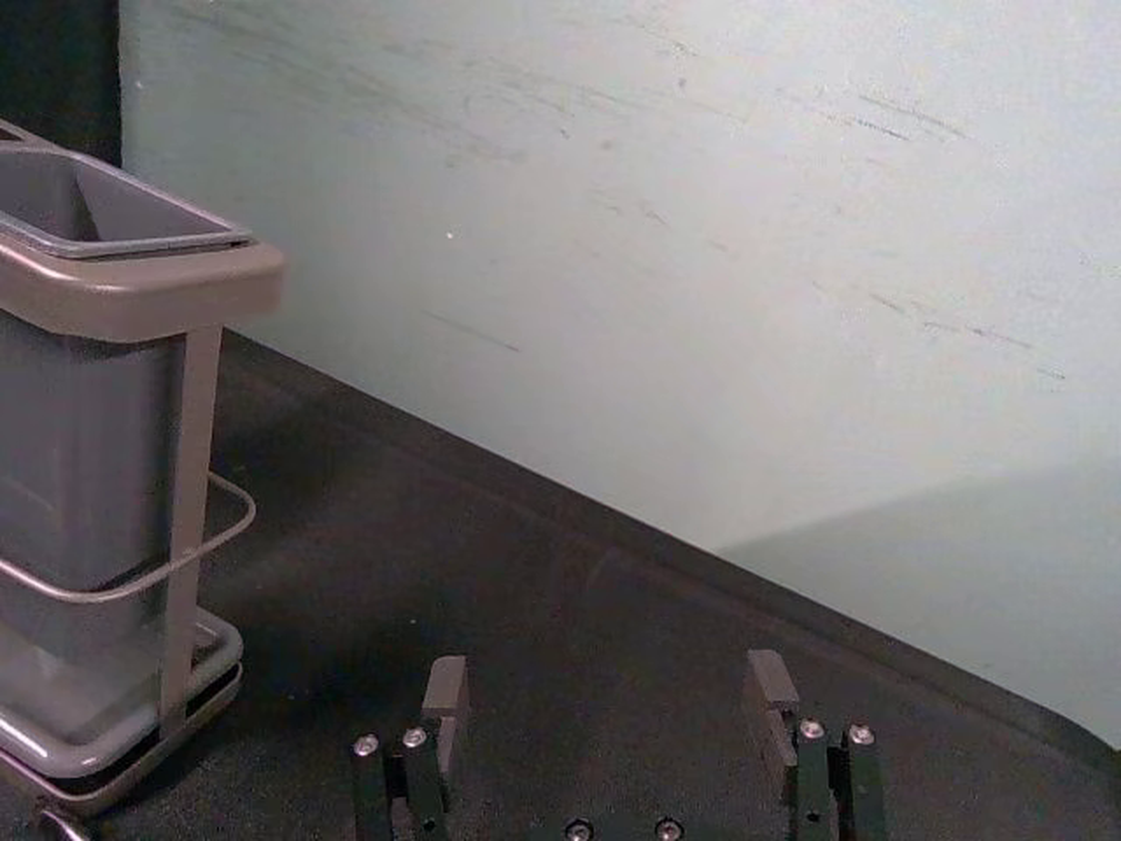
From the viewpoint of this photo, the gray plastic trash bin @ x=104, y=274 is 13.2 centimeters away.
